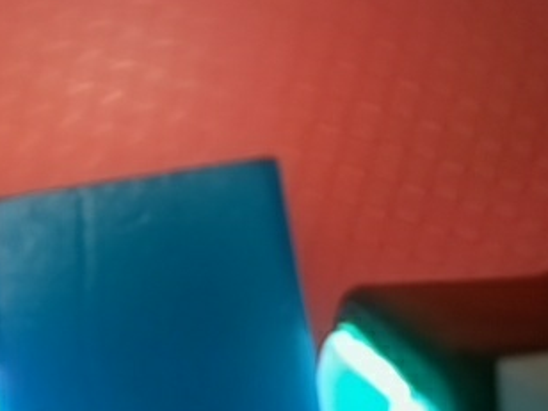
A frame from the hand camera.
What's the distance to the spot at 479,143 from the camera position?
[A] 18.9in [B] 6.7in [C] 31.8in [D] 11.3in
B
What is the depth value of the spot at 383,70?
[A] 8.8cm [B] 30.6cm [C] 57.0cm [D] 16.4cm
D
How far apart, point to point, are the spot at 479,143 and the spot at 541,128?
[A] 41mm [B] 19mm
B
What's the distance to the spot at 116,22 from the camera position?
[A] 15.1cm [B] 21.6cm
A
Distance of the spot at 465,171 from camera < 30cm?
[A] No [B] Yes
B
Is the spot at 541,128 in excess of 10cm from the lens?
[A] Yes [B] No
A
